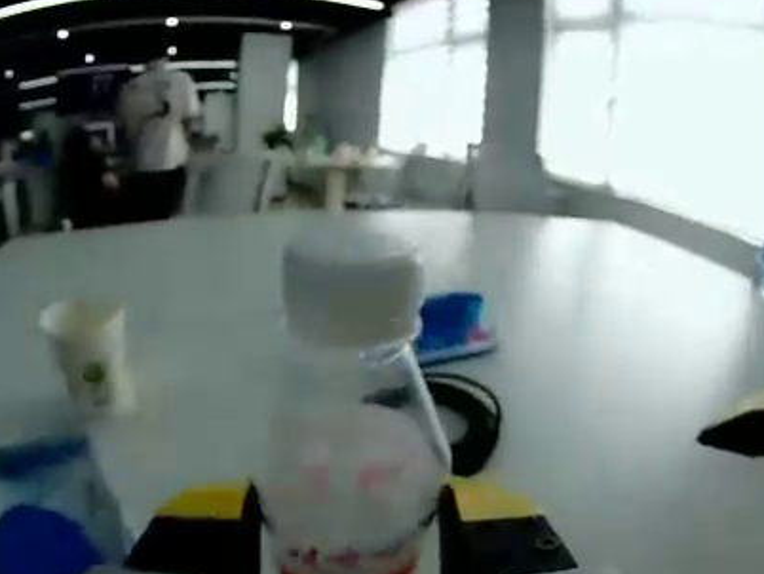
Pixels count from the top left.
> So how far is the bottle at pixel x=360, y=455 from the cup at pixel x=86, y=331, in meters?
0.234 m
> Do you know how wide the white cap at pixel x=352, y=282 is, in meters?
0.030 m
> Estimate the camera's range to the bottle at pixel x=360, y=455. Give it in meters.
0.084 m
